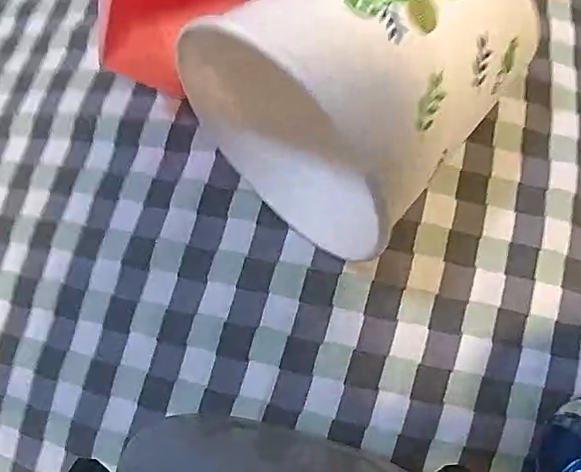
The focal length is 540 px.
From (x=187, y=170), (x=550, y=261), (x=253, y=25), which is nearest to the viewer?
(x=253, y=25)

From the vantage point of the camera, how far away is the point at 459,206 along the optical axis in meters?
0.159

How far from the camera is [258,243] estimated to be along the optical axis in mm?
162

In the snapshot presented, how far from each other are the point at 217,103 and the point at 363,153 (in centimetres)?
6.3

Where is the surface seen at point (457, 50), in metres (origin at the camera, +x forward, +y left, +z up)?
(0.115, -0.038, 0.043)

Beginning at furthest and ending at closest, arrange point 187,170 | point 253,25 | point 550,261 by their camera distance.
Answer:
point 187,170
point 550,261
point 253,25

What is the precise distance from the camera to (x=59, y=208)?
174mm

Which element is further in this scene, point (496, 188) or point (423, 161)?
point (496, 188)

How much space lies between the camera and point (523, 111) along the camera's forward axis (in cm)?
16.6

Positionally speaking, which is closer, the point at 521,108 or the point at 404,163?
the point at 404,163

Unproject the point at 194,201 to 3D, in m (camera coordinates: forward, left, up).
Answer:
(0.167, 0.030, 0.011)

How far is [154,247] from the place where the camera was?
0.164 metres

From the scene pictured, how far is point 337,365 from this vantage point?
14.8 cm

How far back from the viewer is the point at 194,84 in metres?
0.143

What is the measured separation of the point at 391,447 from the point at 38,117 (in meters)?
0.168

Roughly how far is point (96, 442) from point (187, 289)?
0.179 ft

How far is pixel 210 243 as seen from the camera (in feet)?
0.537

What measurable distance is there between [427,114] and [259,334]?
0.078 m

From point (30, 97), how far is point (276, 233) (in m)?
0.115

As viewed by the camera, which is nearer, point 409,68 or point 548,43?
point 409,68

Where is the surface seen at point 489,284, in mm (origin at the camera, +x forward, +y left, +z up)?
(151, -58, -13)

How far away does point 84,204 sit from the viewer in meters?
0.173

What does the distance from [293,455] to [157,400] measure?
7.6 centimetres
